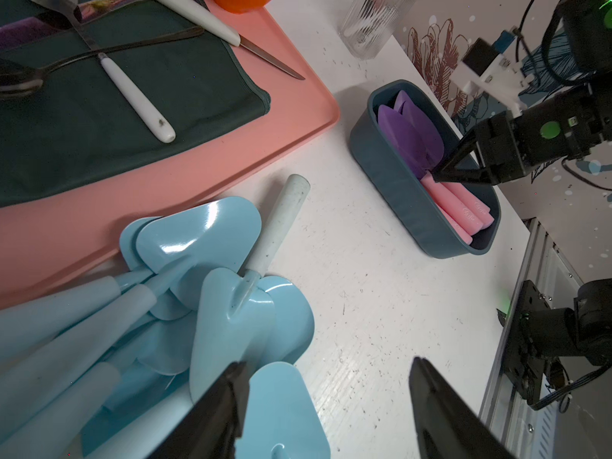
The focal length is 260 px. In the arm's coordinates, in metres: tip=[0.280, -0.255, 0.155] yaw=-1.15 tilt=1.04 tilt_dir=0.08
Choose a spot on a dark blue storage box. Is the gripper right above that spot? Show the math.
Dark blue storage box: at (396, 186)
Going straight down, the gripper lands at: (241, 369)
Error right in the image ≈ 0.158 m
Error up in the image ≈ 0.194 m
Image right, in the arm's axes = (cos(yaw), sin(yaw)) = (cos(-1.15), sin(-1.15)) = (0.408, -0.913)
Image up, in the arm's axes = (-sin(yaw), cos(yaw)) = (0.913, 0.408)
Move = error right × image right + error up × image up = 0.158 × (0.408, -0.913) + 0.194 × (0.913, 0.408) = (0.242, -0.065) m
Goal = tip + move = (0.280, -0.255) + (0.242, -0.065) = (0.522, -0.320) m
Distance to move = √(0.242² + (-0.065)²) = 0.251 m
Lined up (within 0.02 m)? 0.251 ≥ 0.02, so no
